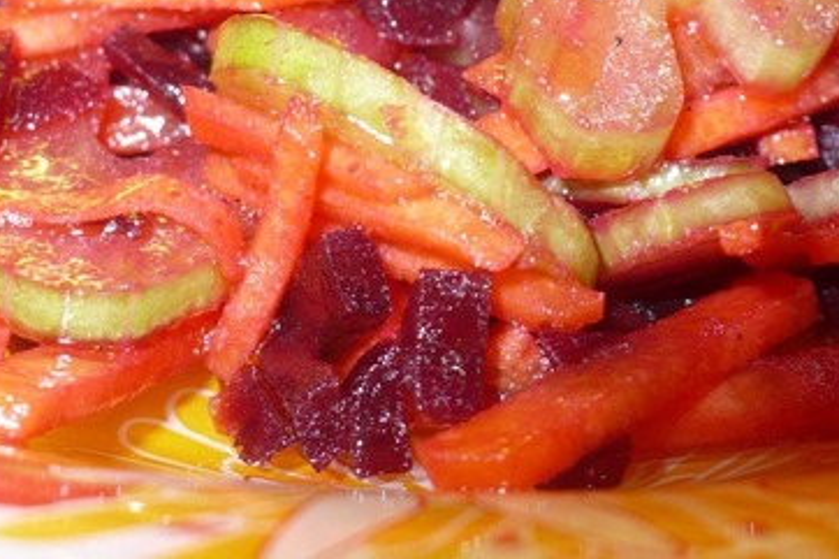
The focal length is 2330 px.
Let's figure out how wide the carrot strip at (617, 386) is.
About 0.7 cm.

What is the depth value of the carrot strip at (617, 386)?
21.7 cm.

